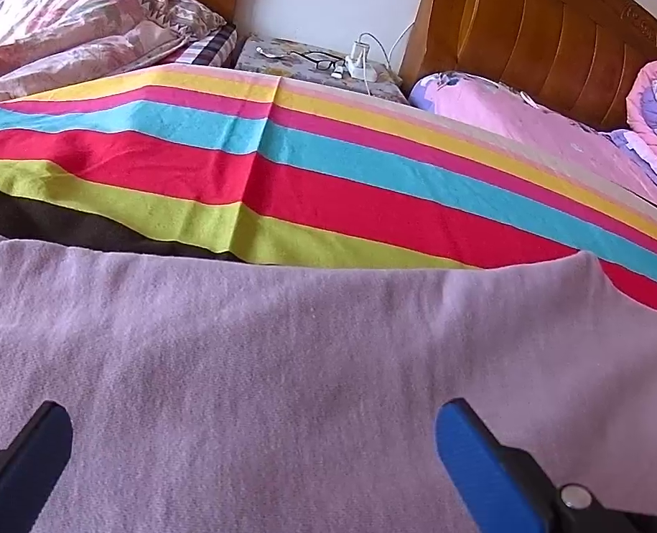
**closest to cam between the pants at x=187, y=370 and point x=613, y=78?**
pants at x=187, y=370

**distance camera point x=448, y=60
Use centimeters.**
135.4

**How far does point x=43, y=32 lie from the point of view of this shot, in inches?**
28.8

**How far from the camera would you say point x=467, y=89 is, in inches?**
44.8

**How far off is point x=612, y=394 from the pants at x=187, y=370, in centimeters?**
24.9

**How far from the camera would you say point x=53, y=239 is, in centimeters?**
19.6

